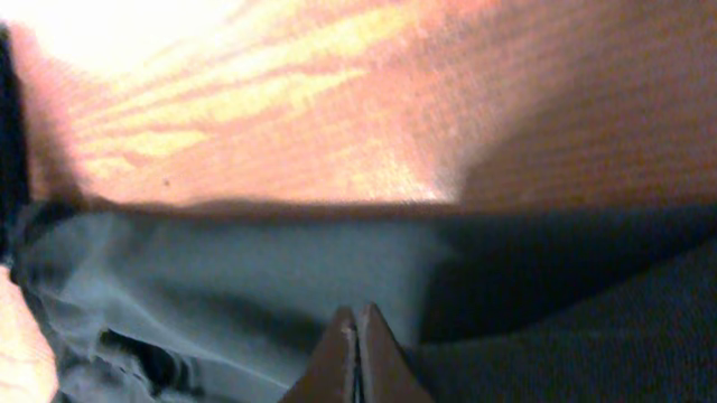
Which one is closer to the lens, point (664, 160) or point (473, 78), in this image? point (664, 160)
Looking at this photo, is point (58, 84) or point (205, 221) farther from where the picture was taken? point (58, 84)
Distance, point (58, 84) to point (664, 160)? about 0.411 m
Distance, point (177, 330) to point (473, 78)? about 0.179 m
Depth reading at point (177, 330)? about 0.183 m
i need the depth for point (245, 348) about 0.160 m
